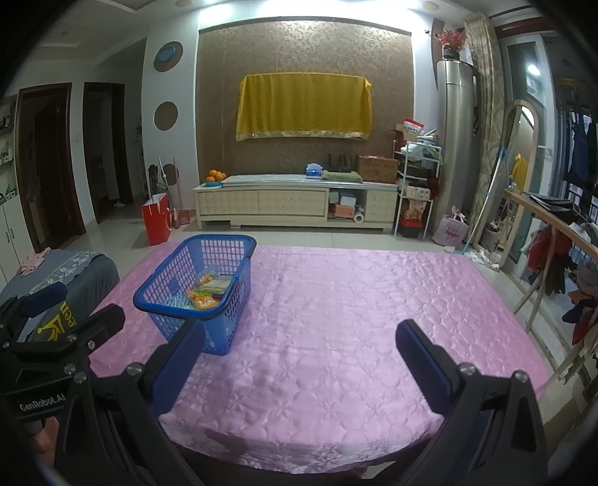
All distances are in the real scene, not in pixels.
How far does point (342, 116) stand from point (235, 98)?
988 millimetres

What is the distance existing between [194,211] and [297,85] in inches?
63.19

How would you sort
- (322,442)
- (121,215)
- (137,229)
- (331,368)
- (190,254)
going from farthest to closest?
1. (121,215)
2. (137,229)
3. (190,254)
4. (331,368)
5. (322,442)

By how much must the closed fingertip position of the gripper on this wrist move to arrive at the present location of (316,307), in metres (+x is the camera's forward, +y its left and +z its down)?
(0.374, -0.035, 0.083)

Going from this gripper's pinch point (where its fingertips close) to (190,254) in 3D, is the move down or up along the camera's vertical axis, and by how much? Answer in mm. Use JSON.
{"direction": "up", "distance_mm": 34}

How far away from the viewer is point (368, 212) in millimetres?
1849

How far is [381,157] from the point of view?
5.788ft

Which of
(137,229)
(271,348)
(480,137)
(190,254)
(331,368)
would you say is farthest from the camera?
(137,229)

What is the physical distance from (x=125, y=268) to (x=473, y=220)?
2.95 meters

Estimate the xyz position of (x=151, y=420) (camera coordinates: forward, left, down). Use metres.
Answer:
(0.044, 0.044, 0.050)

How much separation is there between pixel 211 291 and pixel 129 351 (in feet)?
0.76

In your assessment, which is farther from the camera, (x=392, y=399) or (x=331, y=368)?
(x=331, y=368)

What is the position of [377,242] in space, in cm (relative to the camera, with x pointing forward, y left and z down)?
(175.4, -61.7, -8.7)

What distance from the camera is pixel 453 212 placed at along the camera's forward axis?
65.27 inches

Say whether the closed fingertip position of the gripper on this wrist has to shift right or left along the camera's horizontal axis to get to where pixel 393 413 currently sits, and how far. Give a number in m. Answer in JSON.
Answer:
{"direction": "right", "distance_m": 0.146}

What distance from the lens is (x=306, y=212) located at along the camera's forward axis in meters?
1.86

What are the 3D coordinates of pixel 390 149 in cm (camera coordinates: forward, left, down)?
(187.7, -85.2, -97.9)

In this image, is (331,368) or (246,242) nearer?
(331,368)

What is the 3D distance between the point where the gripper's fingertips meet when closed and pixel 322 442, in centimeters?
25.5

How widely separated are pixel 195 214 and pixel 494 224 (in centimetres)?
312.3

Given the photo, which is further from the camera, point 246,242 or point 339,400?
point 246,242

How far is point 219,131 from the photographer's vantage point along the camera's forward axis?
6.098 ft

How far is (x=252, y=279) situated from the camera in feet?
1.94

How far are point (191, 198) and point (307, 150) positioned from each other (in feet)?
4.19

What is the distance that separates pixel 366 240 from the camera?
1779 mm

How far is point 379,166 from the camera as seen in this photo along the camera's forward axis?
5.632 ft

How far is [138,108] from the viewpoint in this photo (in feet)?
7.30
